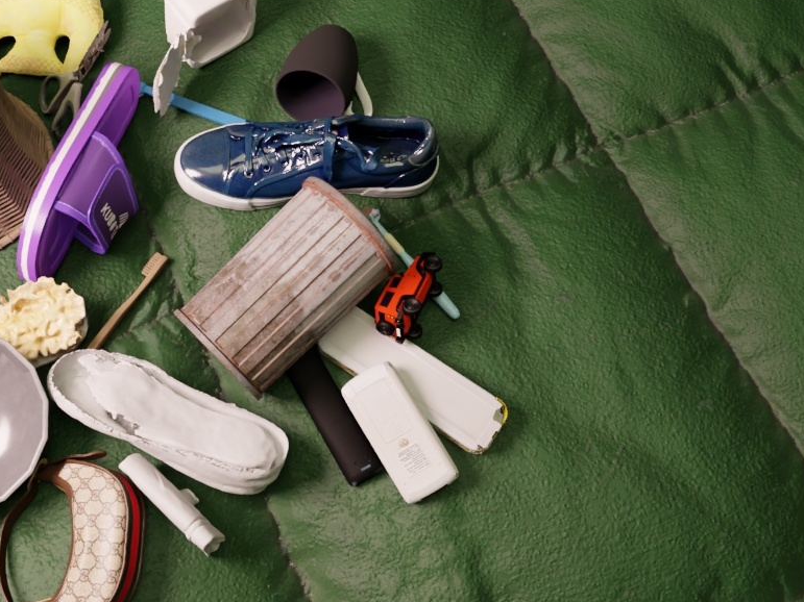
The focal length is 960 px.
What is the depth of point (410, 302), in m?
0.96
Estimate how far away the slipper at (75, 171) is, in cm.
102.8
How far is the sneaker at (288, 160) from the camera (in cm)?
102.9
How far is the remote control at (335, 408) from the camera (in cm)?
97.6
